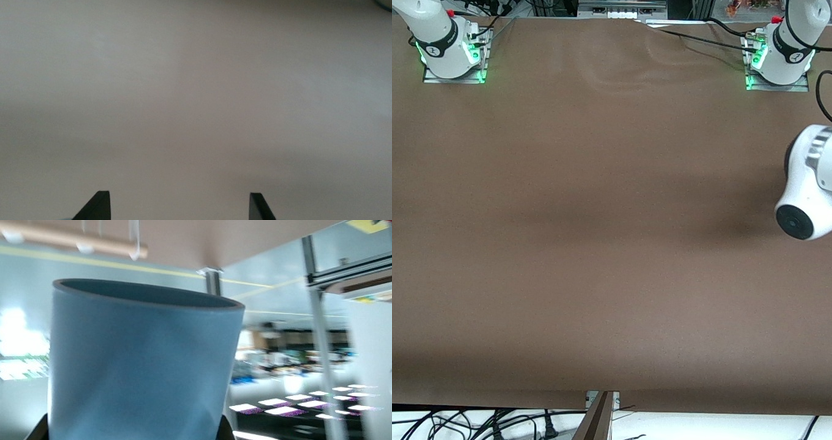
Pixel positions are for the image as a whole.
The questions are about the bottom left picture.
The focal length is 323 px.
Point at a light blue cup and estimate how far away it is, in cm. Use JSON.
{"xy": [137, 384], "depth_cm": 9.8}
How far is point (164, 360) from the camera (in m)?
0.097
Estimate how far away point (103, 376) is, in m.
0.099
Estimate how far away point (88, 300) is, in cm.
9.6
